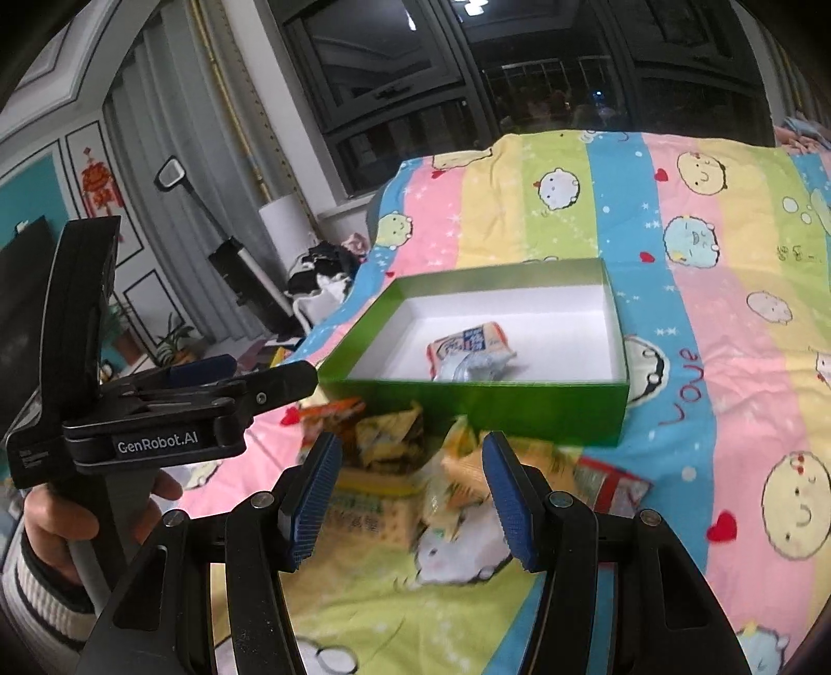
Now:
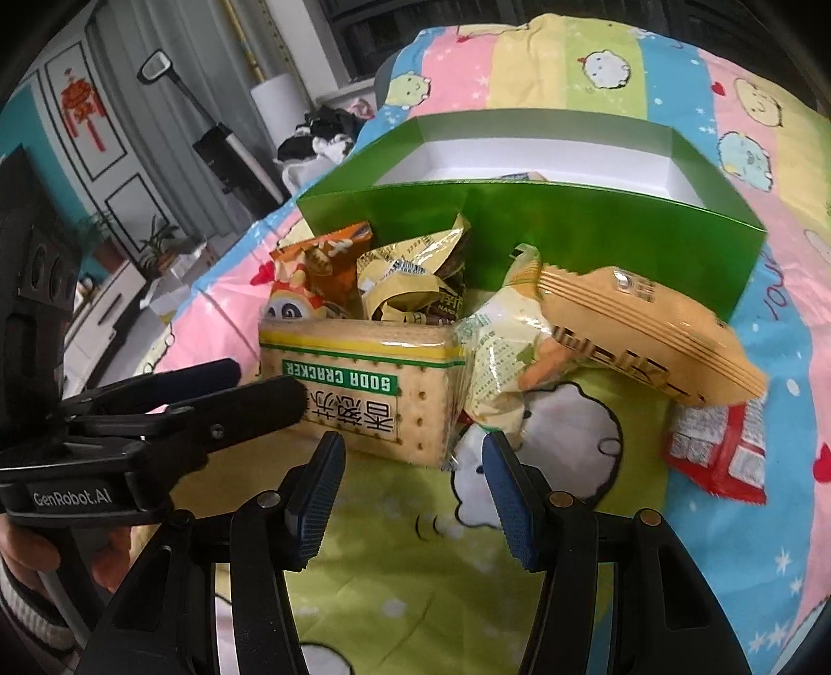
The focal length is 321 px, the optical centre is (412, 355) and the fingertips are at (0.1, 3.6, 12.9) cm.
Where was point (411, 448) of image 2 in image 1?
[390, 541]
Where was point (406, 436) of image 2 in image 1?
[387, 534]
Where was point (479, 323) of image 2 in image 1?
[427, 472]
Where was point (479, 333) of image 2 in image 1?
[427, 478]
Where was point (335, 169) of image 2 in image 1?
[338, 334]
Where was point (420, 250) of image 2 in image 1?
[393, 424]
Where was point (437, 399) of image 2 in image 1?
[403, 515]
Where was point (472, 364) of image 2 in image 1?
[423, 495]
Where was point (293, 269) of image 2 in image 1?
[315, 431]
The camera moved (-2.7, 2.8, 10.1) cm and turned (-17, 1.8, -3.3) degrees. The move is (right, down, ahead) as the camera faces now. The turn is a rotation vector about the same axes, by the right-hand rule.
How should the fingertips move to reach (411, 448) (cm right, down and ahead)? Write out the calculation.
Match in image 1: (390, 541)
Lens distortion: too large to triangulate
Depth by eye ~ 13.0 cm
Right of the camera = (x - centre x) * depth / focal length = (411 - 412) * 13.0 / 321 = 0.0 cm
Down from the camera = (y - centre y) * depth / focal length = (448 - 355) * 13.0 / 321 = 3.8 cm
Offset = (right, down, depth) - fingertips = (0.0, 3.8, 13.0) - (0.1, 3.6, 12.9) = (-0.1, 0.2, 0.1) cm
Would closing now pinch that exact spot? yes
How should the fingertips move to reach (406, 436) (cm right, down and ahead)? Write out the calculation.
Match in image 1: (387, 534)
Lens distortion: too large to triangulate
Depth by eye ~ 12.9 cm
Right of the camera = (x - centre x) * depth / focal length = (406 - 412) * 12.9 / 321 = -0.2 cm
Down from the camera = (y - centre y) * depth / focal length = (436 - 355) * 12.9 / 321 = 3.3 cm
Offset = (right, down, depth) - fingertips = (-0.2, 3.3, 12.9) - (0.1, 3.6, 12.9) = (-0.3, -0.3, 0.0) cm
Would closing now pinch that exact spot? yes
